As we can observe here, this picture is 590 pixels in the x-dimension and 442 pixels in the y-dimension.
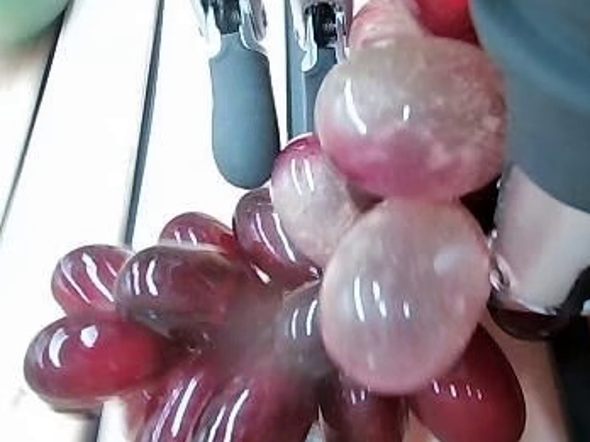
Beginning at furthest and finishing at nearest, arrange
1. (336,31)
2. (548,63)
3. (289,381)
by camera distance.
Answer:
(336,31) → (289,381) → (548,63)

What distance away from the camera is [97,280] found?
5.51 inches

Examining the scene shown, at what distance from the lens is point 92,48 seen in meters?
0.272

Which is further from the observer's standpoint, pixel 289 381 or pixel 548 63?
pixel 289 381

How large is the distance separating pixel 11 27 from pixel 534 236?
0.279m

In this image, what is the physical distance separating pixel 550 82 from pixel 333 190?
5.6 cm

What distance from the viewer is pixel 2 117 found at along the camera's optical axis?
0.919ft

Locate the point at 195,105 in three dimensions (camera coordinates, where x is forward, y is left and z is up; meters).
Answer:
(0.223, 0.039, 0.047)

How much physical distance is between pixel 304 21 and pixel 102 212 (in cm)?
11.9

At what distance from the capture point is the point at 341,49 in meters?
0.151

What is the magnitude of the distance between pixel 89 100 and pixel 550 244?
230mm

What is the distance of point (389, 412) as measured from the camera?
0.372ft

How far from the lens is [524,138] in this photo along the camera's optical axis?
0.218ft

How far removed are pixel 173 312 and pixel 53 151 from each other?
160 mm

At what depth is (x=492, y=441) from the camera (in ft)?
0.354

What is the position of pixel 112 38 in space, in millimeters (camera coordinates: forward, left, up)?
(268, 84, 87)

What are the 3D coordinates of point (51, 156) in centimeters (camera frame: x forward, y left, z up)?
(25.3, 10.3, 2.8)

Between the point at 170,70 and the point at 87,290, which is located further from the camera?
the point at 170,70

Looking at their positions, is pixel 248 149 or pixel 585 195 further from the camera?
pixel 248 149

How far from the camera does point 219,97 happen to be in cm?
13.9

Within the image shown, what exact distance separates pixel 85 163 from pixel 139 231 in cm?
5.1

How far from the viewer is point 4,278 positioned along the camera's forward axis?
0.771 feet

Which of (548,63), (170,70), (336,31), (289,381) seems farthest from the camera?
(170,70)
